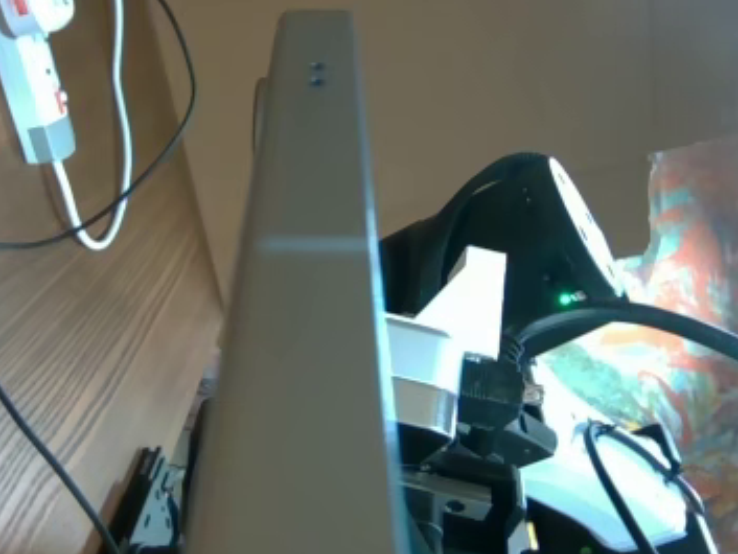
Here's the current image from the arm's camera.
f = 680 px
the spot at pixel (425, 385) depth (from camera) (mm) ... 142
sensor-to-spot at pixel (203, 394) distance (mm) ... 899
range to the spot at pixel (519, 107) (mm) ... 918
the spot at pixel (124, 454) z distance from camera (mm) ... 638
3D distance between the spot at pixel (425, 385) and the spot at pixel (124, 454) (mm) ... 572
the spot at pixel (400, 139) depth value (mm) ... 933
